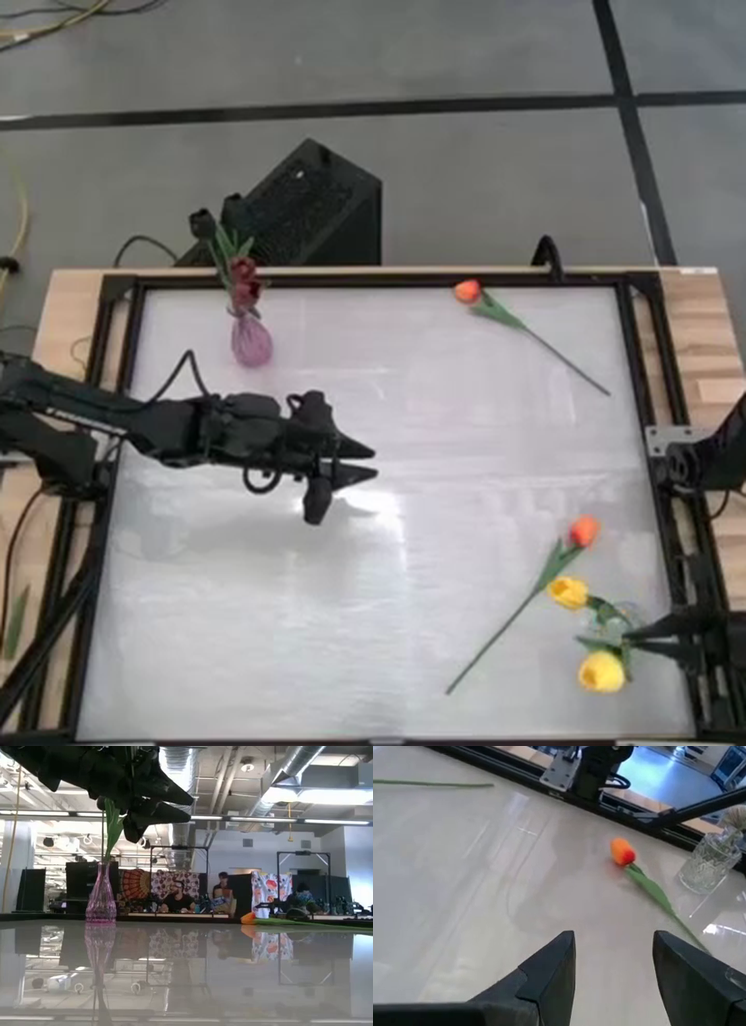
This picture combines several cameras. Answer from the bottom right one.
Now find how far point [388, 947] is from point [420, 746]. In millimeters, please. Around 397 mm.
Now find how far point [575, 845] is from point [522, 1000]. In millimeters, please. Around 401 mm.
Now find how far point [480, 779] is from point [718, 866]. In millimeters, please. Around 408 mm.
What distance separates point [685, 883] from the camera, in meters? The depth is 0.461 m.
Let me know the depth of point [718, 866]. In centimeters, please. 42.4 cm from the camera.
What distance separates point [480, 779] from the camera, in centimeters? The camera is 50.3 cm from point [480, 779].
